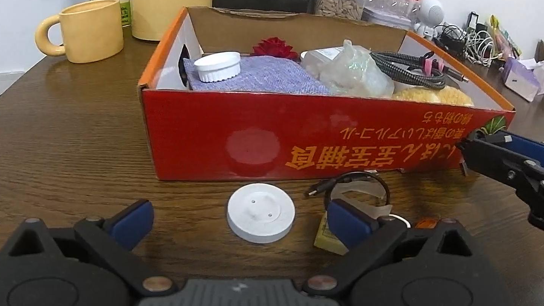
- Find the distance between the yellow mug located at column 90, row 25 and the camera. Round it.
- ~32 cm
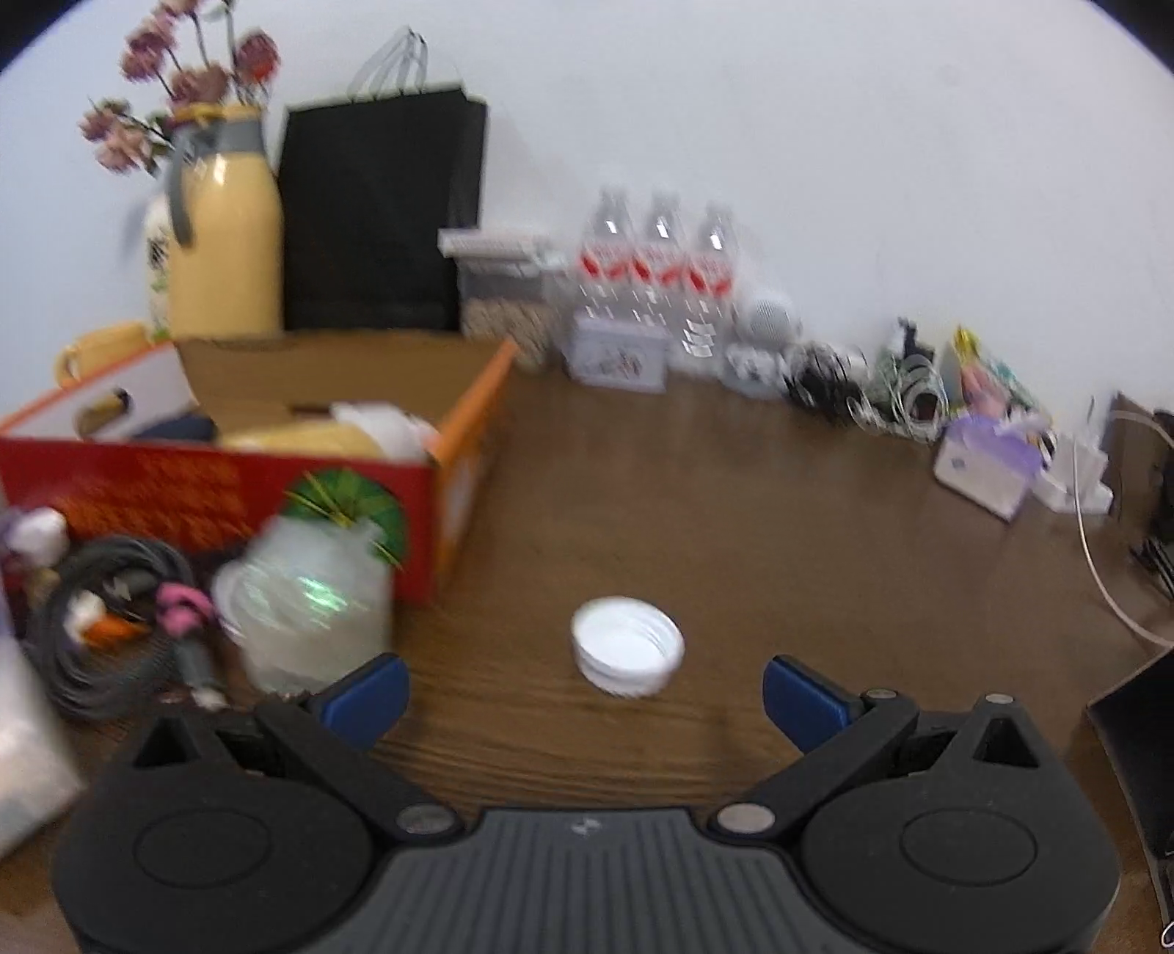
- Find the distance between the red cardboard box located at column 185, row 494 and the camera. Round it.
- ~19 cm
